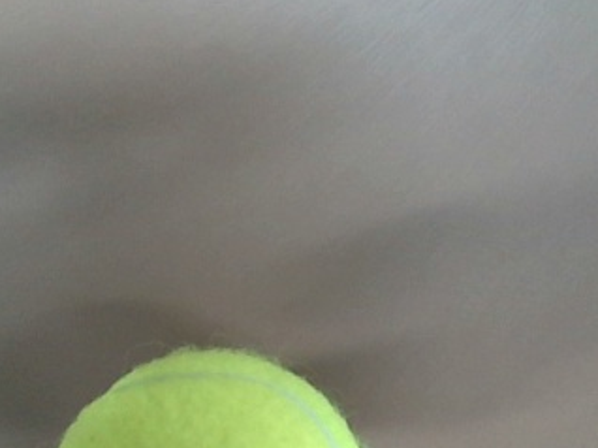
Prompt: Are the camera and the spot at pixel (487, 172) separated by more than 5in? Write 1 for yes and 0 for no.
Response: 1

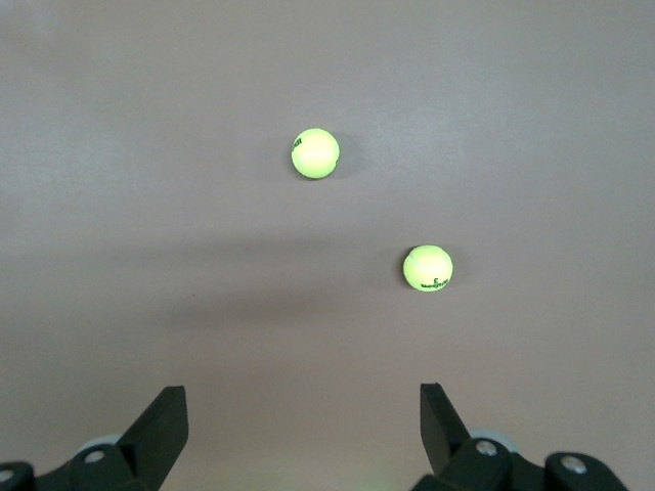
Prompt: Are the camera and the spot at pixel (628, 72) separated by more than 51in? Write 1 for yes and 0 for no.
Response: 0

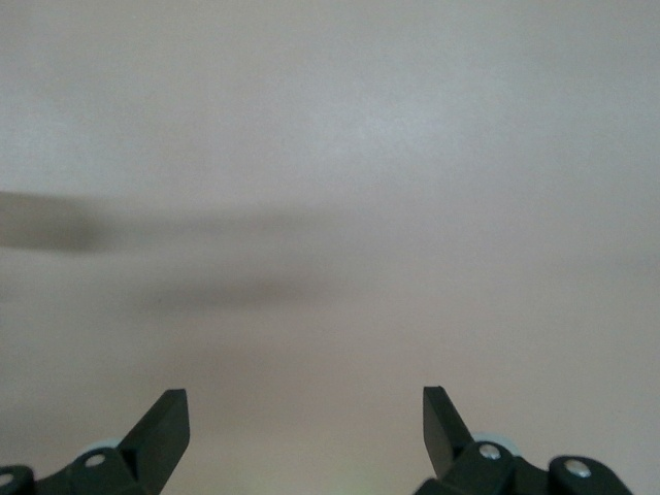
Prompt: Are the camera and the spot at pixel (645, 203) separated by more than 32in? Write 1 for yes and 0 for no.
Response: 0

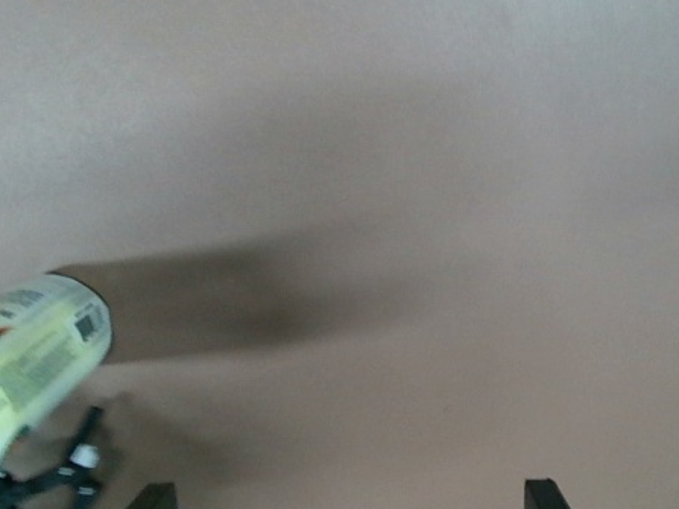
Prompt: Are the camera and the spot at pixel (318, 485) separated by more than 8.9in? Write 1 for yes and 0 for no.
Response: 1

